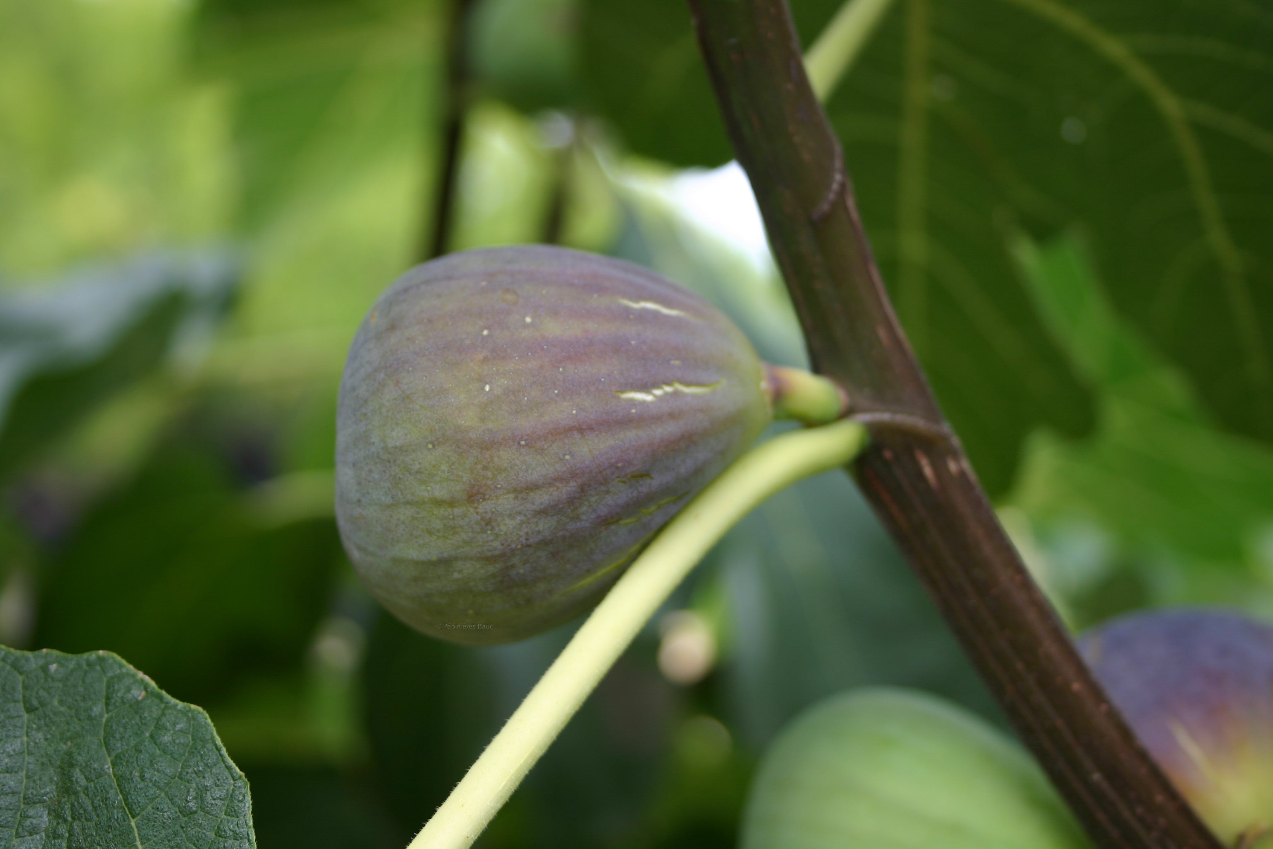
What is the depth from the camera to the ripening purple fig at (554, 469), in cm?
20.1
